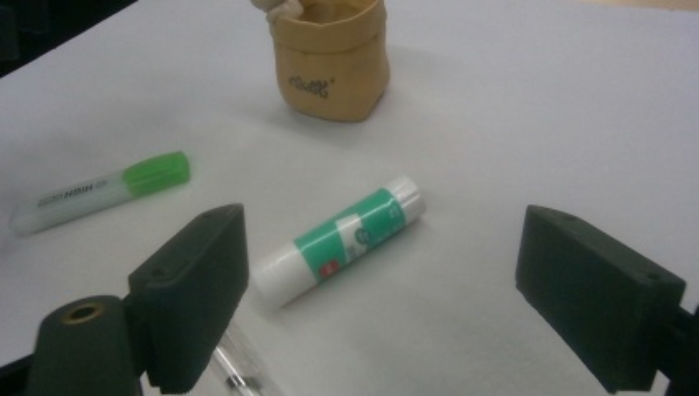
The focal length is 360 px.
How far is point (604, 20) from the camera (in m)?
0.305
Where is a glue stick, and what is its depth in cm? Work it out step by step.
Location: (312, 258)
Endpoints: (257, 291), (419, 192)
Span in the image = √((419 - 257)² + (291 - 192)²) = 190 px
Physical span ≈ 9.7 cm
Depth = focal length × physical span / span in the image = 360 × 9.7 / 190 = 18.4 cm
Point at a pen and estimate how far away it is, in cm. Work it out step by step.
Location: (160, 172)
Endpoints: (94, 179), (104, 209)
Span in the image = √((104 - 94)² + (209 - 179)²) = 32 px
Physical span ≈ 2.2 cm
Depth = focal length × physical span / span in the image = 360 × 2.2 / 32 = 24.8 cm
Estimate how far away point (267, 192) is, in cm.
23.8
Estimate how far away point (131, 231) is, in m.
0.234
